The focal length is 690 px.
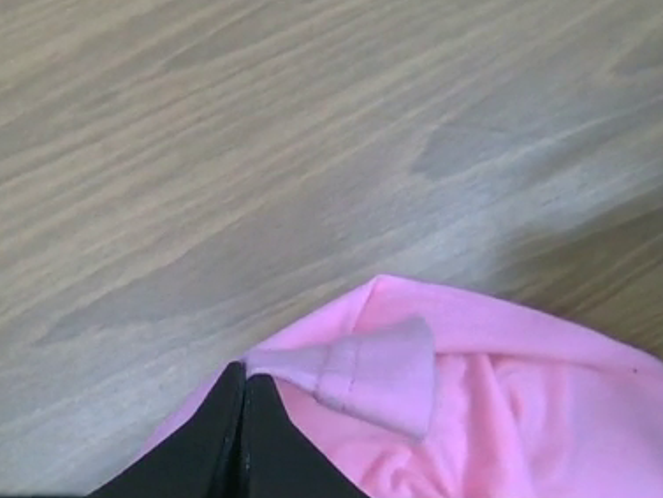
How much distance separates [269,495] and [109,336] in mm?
246

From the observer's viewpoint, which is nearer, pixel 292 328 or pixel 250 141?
pixel 292 328

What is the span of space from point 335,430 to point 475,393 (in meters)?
0.066

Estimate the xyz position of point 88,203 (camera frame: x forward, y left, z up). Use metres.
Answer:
(0.313, 0.113, 0.021)

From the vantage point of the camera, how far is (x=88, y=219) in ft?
1.024

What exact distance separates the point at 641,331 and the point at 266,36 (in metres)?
0.223

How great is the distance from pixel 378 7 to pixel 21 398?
0.813 feet

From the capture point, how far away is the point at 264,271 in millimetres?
316

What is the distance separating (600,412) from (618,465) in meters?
0.025

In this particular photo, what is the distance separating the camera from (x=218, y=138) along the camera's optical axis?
323 mm

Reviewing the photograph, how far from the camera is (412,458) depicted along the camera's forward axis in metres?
0.308

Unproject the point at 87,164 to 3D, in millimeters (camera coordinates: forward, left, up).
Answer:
(316, 114, 39)

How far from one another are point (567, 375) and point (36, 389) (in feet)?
0.789

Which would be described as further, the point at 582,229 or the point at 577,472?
the point at 582,229

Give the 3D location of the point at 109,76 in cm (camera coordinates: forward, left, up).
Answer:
(32.3, 10.5, 8.1)

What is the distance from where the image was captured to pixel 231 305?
312 mm

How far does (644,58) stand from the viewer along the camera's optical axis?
0.347 metres

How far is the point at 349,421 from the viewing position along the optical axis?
307 mm

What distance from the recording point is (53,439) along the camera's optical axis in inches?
11.65

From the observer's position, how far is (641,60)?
0.347 metres

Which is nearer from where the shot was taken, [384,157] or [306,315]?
[306,315]
